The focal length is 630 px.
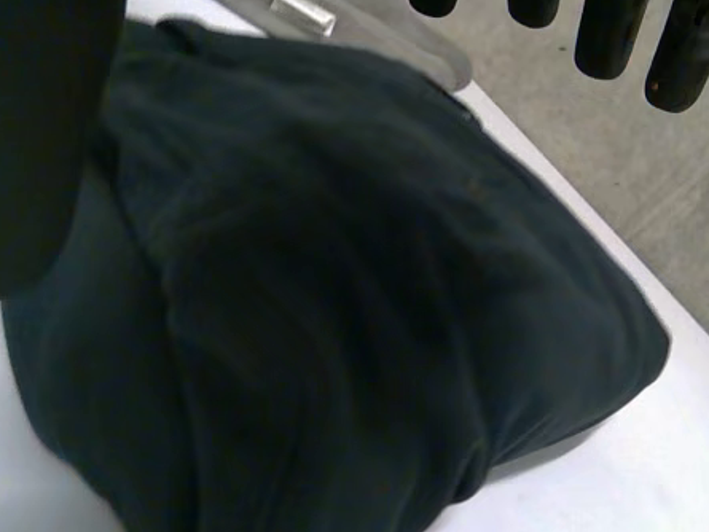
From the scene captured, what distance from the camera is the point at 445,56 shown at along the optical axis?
1.795 feet

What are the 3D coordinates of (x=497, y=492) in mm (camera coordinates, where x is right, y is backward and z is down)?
(56, -240, 88)

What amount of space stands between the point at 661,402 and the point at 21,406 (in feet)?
1.22

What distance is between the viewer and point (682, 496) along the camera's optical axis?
322 millimetres

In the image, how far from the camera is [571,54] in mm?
694

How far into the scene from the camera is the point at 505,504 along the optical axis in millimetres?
238

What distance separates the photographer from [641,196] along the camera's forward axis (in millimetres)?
645

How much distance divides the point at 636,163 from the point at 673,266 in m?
0.12

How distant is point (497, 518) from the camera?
23.0 centimetres

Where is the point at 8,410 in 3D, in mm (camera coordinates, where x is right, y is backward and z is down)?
(-83, -160, 35)

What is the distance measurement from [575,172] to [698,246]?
0.510 feet

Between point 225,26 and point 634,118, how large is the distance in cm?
45.3

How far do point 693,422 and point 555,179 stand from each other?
1.083ft

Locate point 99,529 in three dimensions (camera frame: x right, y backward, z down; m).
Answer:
(-0.059, -0.152, 0.061)

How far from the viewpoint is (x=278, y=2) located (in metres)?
0.43

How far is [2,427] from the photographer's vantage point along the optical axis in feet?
0.51

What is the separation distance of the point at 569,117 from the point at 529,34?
0.12m

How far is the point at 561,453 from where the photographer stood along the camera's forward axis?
0.28 m
